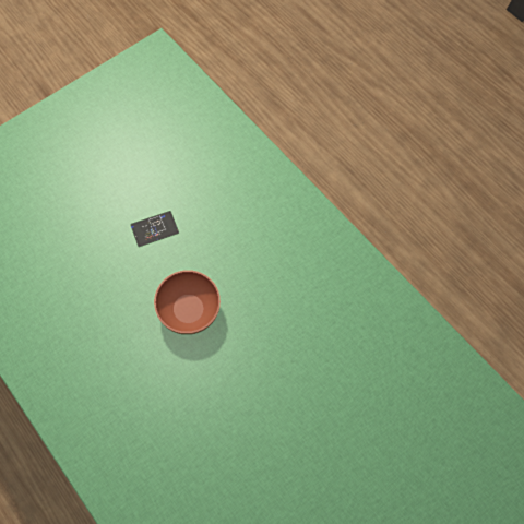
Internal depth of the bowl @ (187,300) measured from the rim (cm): 5
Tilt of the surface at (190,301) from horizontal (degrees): 0
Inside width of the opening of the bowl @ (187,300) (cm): 11
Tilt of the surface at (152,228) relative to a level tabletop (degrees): 0
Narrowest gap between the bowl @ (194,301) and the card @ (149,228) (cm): 10
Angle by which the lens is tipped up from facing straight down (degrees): 22
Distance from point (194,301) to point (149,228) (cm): 18
